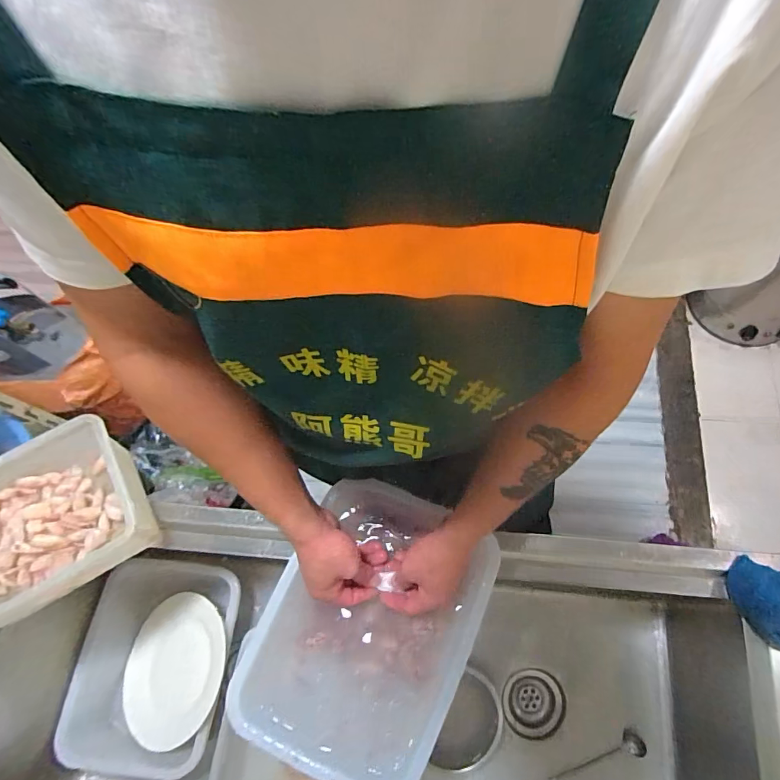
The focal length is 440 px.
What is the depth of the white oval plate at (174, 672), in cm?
77.3
